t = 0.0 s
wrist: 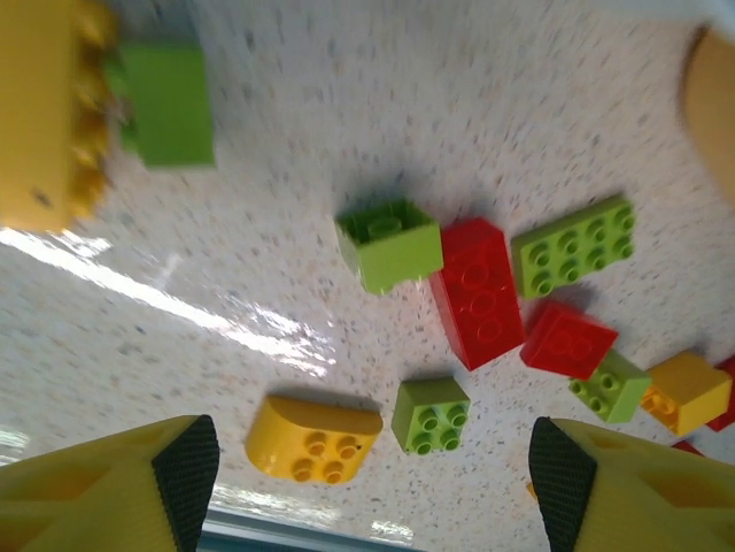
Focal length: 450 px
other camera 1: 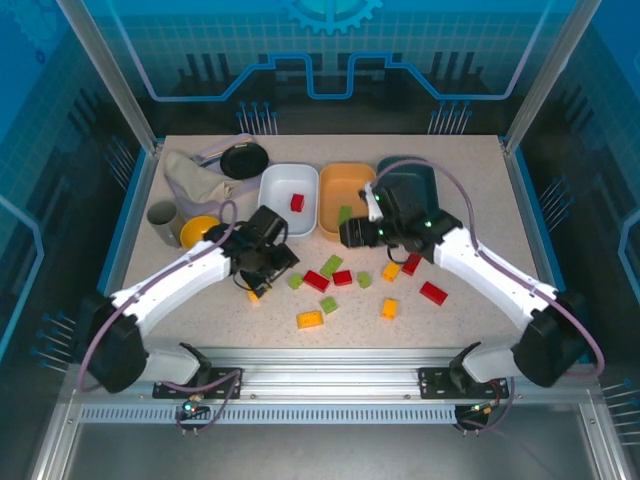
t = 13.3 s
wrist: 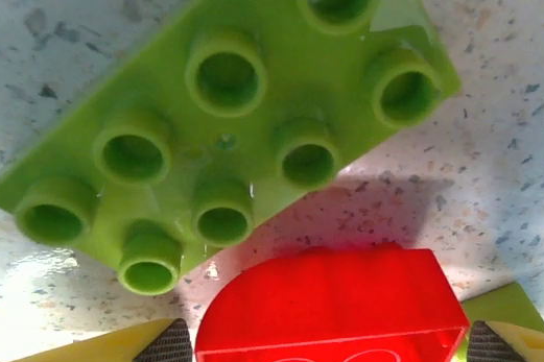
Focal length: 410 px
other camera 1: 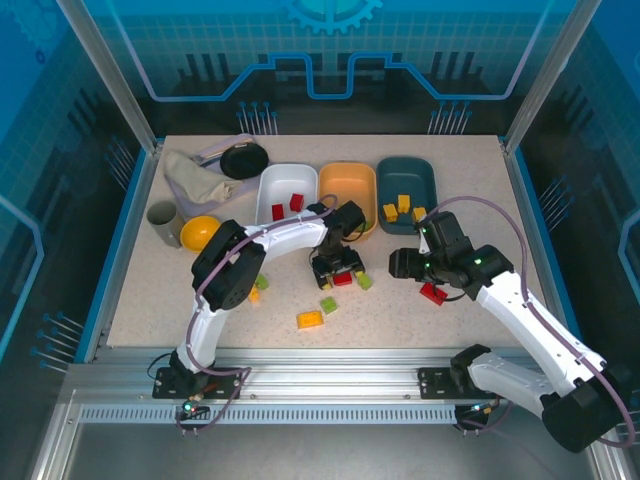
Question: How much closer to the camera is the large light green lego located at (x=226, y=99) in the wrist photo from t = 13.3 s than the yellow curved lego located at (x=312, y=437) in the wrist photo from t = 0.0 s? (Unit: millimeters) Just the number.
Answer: 151

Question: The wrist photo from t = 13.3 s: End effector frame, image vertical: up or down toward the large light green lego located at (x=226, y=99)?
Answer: up

